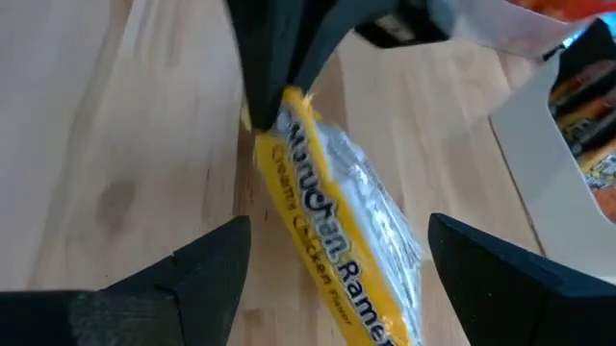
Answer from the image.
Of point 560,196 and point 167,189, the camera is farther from point 560,196.
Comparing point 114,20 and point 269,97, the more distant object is point 114,20.
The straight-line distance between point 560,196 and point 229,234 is 28.8 cm.
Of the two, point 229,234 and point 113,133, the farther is point 113,133.
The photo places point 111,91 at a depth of 20.3 cm.
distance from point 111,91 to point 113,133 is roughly 3.2 cm
